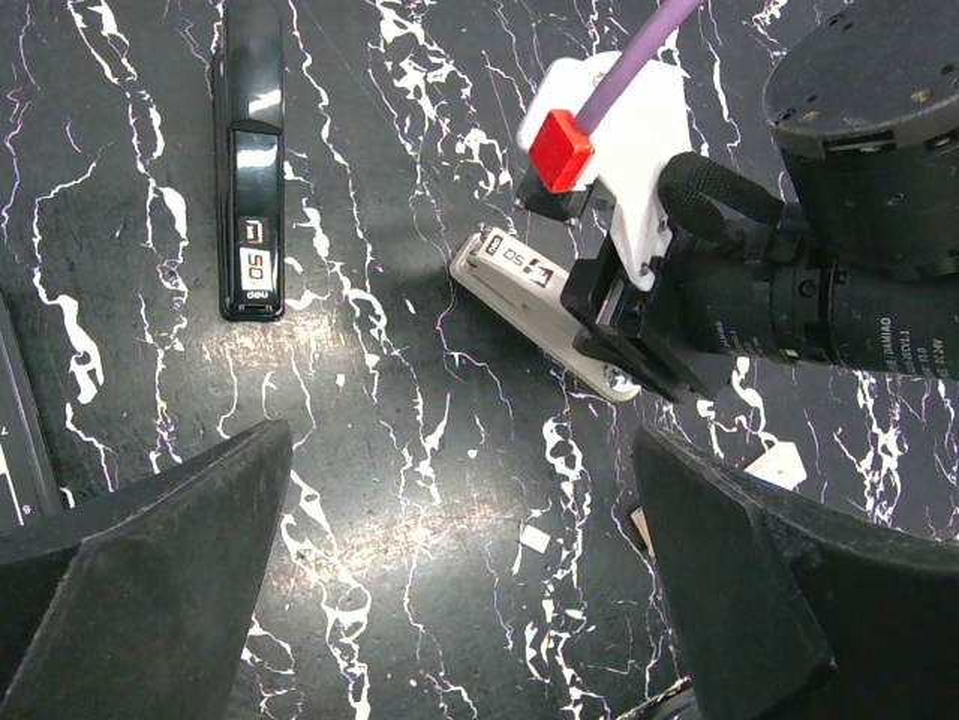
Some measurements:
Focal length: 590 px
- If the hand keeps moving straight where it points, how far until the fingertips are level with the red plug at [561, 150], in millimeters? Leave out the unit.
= 80
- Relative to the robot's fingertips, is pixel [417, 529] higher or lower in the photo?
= lower
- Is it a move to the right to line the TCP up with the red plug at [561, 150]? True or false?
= true
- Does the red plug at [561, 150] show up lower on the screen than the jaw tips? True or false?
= false
